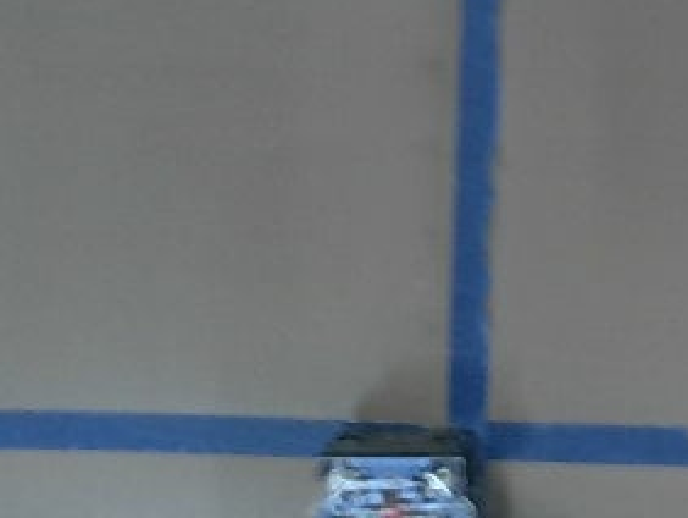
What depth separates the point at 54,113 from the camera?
282mm

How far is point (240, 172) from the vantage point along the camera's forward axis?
275mm

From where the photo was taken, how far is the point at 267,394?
28.0cm

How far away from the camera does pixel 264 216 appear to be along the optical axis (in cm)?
27.5

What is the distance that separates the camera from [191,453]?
0.936 ft

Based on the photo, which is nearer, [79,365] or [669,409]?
[669,409]

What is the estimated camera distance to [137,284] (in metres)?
0.283

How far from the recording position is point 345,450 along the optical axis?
252mm

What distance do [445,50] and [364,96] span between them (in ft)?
0.071

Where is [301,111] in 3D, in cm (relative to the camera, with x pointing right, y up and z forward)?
(-1.0, 3.5, 27.1)

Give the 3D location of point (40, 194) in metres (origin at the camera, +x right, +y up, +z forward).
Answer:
(-0.073, 0.016, 0.284)

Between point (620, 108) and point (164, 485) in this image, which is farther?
point (164, 485)

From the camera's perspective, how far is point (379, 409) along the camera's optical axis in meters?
0.276

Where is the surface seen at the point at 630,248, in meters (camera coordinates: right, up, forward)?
(0.067, 0.003, 0.261)

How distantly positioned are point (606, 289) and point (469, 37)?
6.7 centimetres

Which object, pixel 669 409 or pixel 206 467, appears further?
pixel 206 467

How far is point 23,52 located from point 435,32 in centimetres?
9.9

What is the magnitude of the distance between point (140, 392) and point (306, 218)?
60mm

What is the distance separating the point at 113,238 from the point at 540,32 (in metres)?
0.113

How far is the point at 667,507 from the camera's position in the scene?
0.266 meters

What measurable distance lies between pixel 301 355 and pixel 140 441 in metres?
0.046
